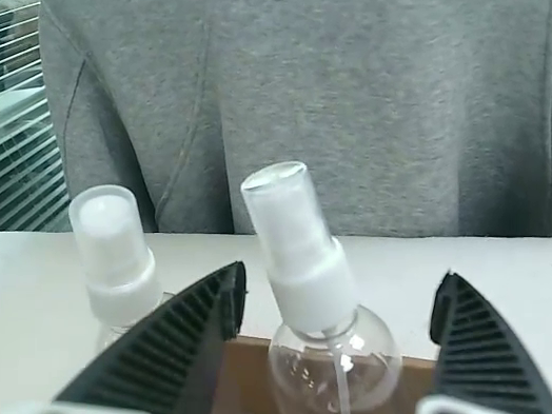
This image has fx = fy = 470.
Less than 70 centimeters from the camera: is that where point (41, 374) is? yes
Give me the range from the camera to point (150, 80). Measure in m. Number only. 0.356
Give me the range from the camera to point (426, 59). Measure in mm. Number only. 269
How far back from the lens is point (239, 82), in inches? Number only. 12.2
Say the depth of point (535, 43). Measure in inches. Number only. 10.4
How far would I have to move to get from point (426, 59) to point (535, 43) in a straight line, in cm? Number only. 6.0
